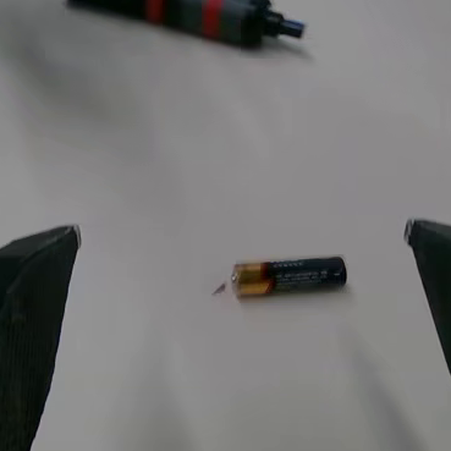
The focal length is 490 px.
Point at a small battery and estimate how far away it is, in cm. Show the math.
Location: (254, 280)
Edge pixels: (233, 281), (346, 273)
Apparent size = sqrt((346 - 233)^2 + (281 - 273)^2) = 113 px
True size ≈ 4.9 cm
Depth = focal length * true size / apparent size = 490 * 4.9 / 113 = 21.2 cm
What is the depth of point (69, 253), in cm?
9.7
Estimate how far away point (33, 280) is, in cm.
7.6
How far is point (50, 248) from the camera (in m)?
0.085
